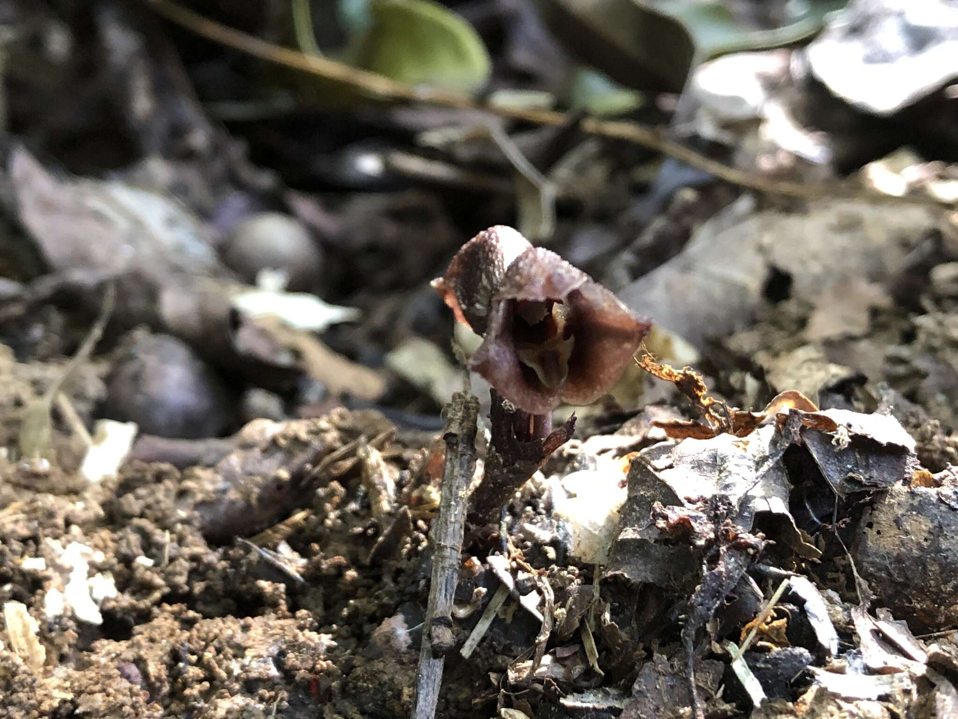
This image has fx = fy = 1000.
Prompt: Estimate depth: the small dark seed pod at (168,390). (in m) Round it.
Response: Estimated at 0.14 m.

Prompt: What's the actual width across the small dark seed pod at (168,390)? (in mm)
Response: Best guess: 18 mm.

